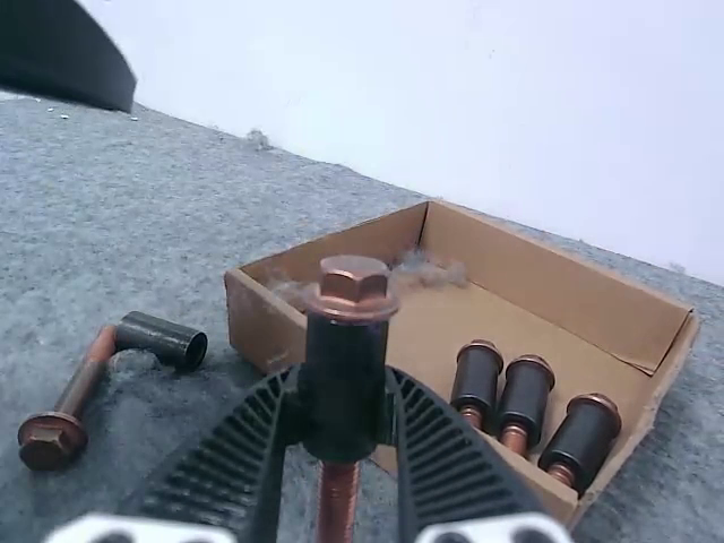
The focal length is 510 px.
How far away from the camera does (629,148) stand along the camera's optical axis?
1.339 feet

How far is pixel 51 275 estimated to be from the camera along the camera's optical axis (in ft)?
0.93

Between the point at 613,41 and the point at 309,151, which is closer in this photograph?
the point at 613,41

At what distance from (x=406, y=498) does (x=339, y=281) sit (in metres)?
0.04

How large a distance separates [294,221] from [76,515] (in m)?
0.27

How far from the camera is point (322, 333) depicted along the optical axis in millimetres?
109

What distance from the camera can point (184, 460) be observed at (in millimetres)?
86

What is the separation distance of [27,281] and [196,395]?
0.419 feet

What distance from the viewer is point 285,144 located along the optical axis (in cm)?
57.1

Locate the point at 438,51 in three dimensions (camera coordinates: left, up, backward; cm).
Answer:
(-5.8, 19.4, -45.0)

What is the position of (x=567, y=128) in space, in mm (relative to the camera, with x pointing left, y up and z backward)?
(-161, 119, -424)

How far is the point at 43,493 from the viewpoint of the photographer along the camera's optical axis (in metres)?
0.17

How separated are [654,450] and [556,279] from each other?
10.5 cm

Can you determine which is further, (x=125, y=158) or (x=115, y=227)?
(x=125, y=158)

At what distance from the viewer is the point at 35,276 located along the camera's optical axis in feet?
0.92

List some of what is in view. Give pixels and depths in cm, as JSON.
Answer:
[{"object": "loose bolt", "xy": [62, 413], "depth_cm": 18.9}, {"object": "sleeve", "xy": [171, 337], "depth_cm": 23.8}]

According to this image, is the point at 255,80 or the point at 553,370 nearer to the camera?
the point at 553,370

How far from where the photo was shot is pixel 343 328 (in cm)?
10.7
